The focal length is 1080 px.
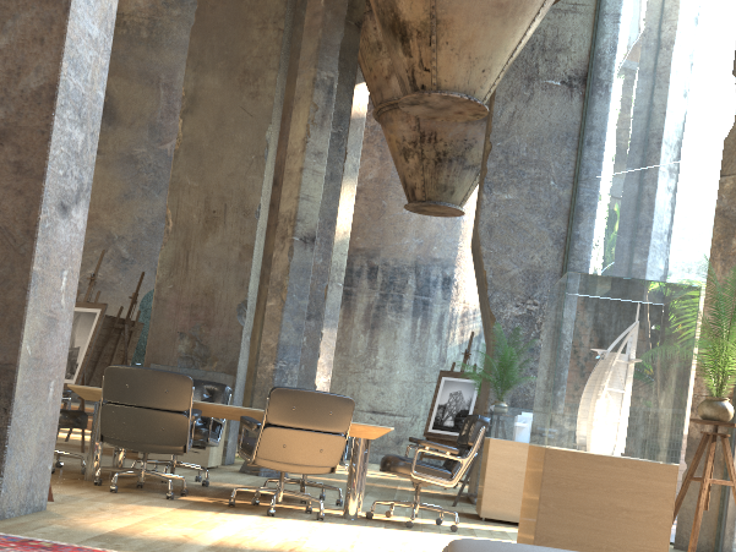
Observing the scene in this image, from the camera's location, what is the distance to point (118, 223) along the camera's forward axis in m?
19.2

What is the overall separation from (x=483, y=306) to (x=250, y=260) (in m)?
2.69

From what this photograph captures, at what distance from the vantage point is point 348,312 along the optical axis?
61.2 feet

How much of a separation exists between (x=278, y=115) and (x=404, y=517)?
5911mm

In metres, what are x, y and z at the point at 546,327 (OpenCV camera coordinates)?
(5.06, 1.50, 31.26)

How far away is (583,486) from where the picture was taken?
4954 millimetres

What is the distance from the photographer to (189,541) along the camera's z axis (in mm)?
5328

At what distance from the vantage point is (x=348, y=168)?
53.5 ft

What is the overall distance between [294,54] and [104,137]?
389 centimetres

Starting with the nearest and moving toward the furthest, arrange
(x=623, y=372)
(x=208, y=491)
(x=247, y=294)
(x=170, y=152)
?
1. (x=208, y=491)
2. (x=247, y=294)
3. (x=170, y=152)
4. (x=623, y=372)

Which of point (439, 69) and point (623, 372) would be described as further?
point (623, 372)

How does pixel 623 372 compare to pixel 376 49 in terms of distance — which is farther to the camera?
pixel 623 372

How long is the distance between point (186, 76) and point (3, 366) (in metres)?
7.92

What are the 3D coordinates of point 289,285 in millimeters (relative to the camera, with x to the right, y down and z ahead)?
(-824, 105, 11289)

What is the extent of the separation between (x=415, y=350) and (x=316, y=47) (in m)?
8.02

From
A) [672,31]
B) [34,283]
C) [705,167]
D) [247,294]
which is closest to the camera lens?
[34,283]

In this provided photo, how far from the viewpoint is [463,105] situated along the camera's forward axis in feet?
32.8

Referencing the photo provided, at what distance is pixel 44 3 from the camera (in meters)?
5.40

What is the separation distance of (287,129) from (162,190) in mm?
2582

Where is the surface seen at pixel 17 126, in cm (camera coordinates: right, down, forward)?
(-175, -75, 532)

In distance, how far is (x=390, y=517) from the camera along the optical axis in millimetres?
8327

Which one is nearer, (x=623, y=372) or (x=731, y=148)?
(x=731, y=148)

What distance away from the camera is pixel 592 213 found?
81.8 feet
